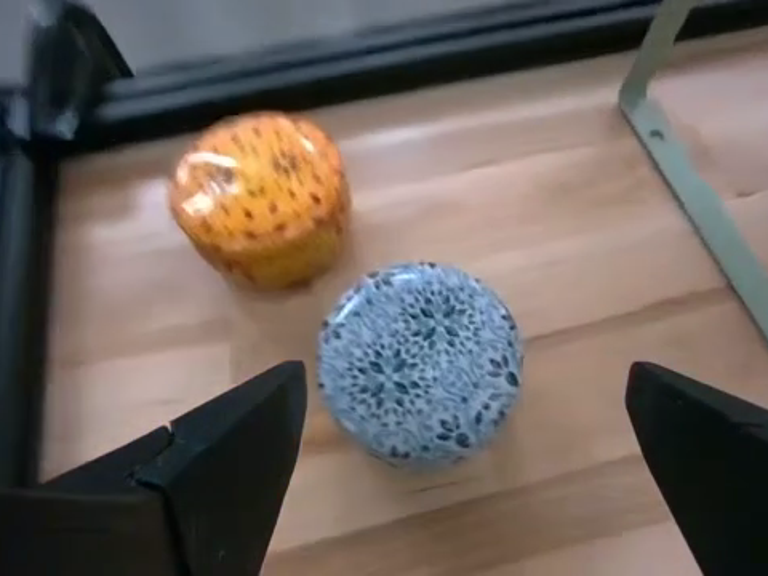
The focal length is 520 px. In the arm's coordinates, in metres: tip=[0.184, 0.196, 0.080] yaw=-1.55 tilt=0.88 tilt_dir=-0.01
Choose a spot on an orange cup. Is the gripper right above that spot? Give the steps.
Orange cup: pixel (260, 196)
Where the gripper would land: (450, 444)
Gap right in the picture ≈ -0.064 m
Gap up in the picture ≈ 0.080 m
Picture right, in the arm's axes = (cos(yaw), sin(yaw)) = (cos(-1.55), sin(-1.55)) = (0.021, -1.000)
Picture up, in the arm's axes = (-sin(yaw), cos(yaw)) = (1.000, 0.021)
Move = gap right · picture right + gap up · picture up = -0.064 · (0.021, -1.000) + 0.080 · (1.000, 0.021) = (0.079, 0.066) m
Target = tip + move = (0.184, 0.196) + (0.079, 0.066) = (0.263, 0.262) m
Length of the move = √(0.079² + 0.066²) = 0.103 m
Lined up (within 0.02 m)? 0.103 ≥ 0.02, so no
